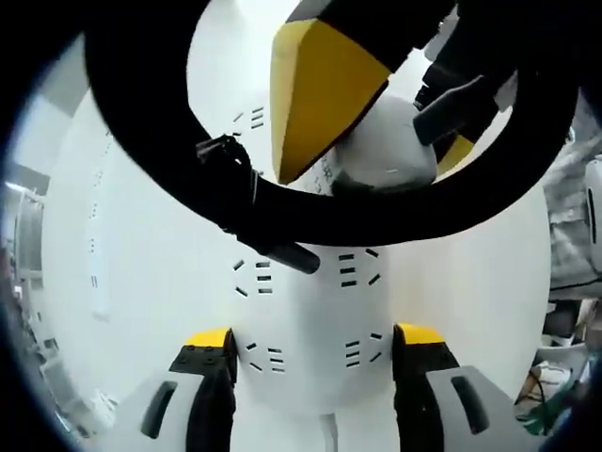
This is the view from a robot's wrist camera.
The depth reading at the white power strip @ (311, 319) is 9.2 centimetres.
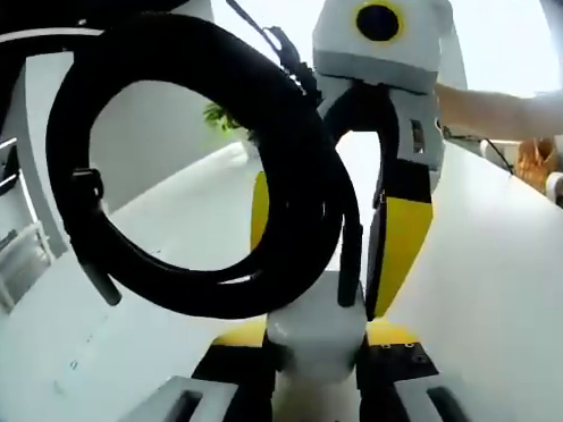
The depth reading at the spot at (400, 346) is 7.3 centimetres.
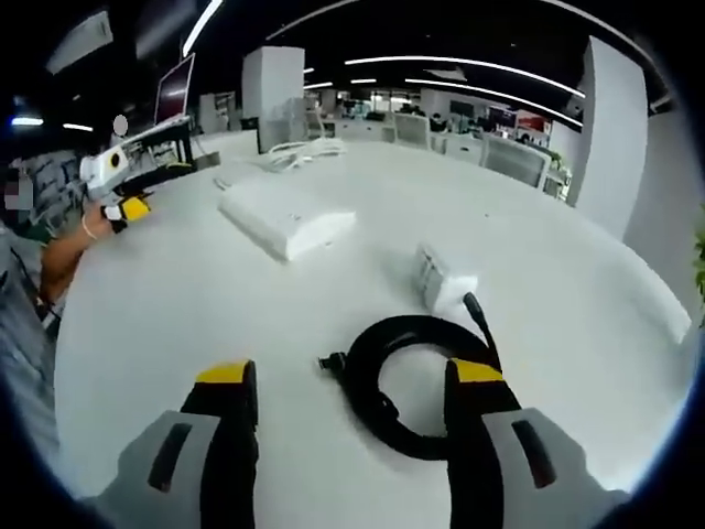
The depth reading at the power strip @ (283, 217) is 23.5 centimetres.
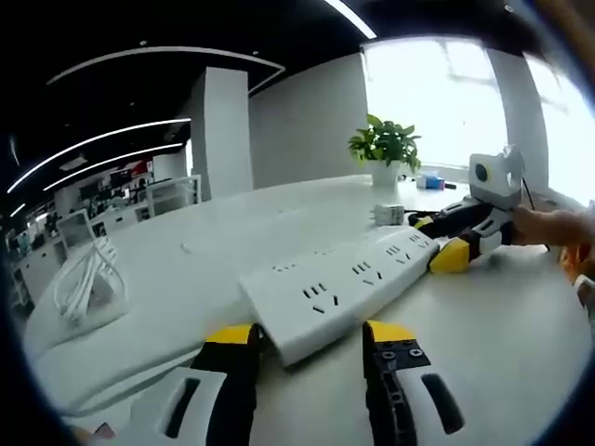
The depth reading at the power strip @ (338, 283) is 12.6 centimetres.
